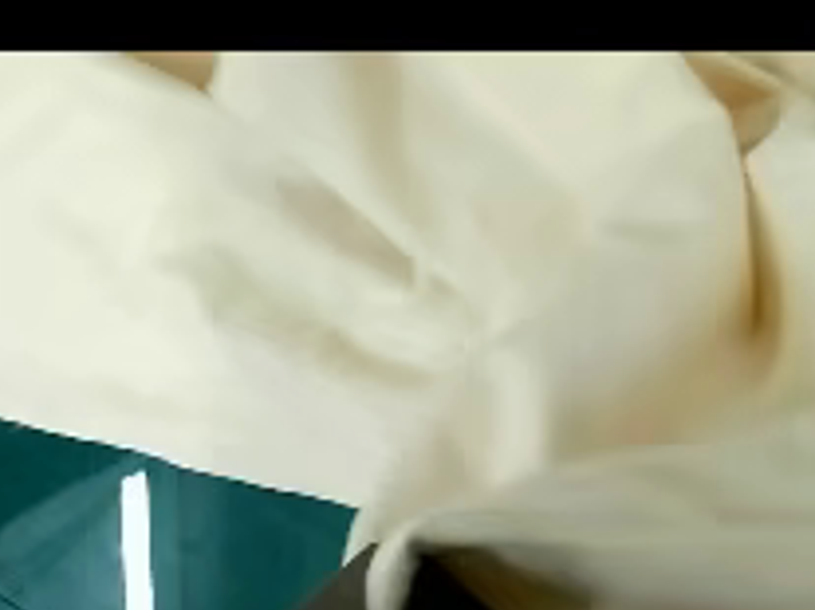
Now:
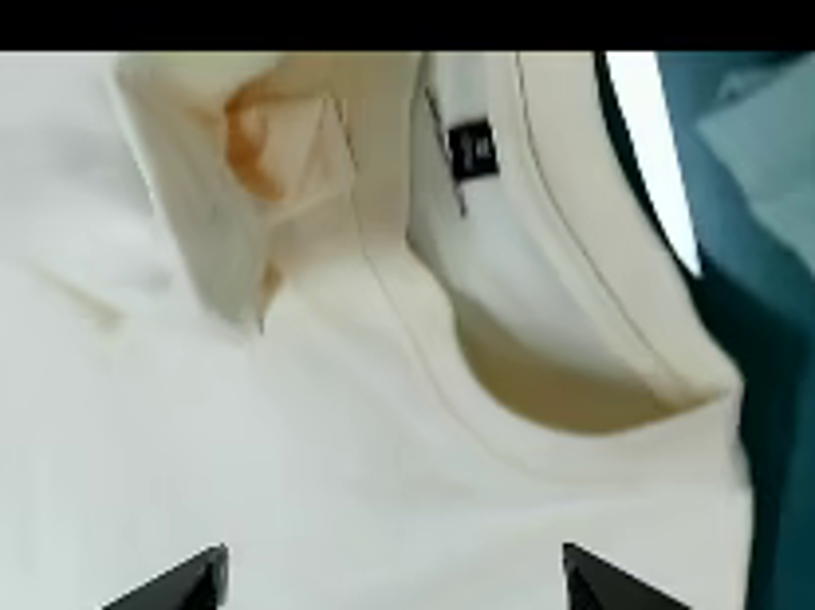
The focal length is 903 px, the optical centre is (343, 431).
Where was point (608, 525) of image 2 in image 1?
out of view
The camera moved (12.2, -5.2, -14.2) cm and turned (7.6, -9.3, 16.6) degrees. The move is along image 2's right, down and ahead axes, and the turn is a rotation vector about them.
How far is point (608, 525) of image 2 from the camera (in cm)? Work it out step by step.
Same point in image 1: out of view, so can't triangulate
Depth ~ 31.2 cm
